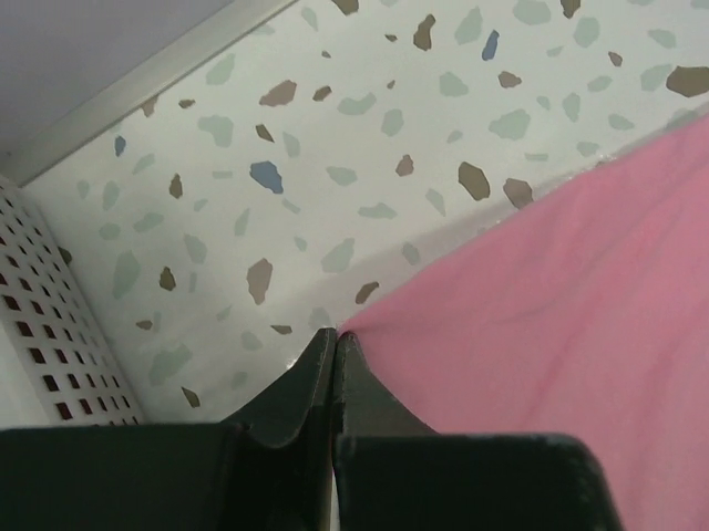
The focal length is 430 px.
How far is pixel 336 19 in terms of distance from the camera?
0.739 ft

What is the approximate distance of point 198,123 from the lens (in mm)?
227

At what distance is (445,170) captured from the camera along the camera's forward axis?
212mm

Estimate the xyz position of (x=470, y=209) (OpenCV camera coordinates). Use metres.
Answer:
(0.052, -0.029, 0.209)

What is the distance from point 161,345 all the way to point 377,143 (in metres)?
0.150

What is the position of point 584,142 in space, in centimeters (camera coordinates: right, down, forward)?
(10.7, -6.1, 20.6)

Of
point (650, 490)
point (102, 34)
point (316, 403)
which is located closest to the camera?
point (316, 403)

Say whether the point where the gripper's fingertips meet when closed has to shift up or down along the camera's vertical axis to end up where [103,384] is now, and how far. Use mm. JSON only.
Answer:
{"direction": "down", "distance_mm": 25}

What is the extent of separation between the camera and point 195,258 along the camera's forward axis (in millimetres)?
221

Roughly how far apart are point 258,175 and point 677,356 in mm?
214

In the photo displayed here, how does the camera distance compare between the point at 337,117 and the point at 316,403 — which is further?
the point at 337,117

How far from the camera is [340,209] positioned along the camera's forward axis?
0.215 m

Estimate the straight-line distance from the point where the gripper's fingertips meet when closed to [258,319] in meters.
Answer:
0.079

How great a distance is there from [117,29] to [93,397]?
0.184 m

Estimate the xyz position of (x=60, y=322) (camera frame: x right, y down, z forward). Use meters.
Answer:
(-0.123, 0.022, 0.175)

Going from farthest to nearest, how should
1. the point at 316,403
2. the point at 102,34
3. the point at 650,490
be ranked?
the point at 102,34 → the point at 650,490 → the point at 316,403

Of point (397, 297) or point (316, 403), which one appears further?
point (397, 297)

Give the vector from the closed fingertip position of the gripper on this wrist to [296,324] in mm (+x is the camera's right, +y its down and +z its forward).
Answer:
(-24, 3, 64)

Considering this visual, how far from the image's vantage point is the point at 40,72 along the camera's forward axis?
22.0 cm

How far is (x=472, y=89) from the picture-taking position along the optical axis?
8.43 inches

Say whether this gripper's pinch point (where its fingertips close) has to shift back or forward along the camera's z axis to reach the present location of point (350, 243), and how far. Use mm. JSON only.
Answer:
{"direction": "forward", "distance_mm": 65}

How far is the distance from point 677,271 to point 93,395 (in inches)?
10.03

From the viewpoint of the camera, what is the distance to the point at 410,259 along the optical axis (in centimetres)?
21.0

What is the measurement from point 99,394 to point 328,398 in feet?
0.436

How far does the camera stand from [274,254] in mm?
217

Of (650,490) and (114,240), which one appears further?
(114,240)

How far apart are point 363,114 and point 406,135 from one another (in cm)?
2.4
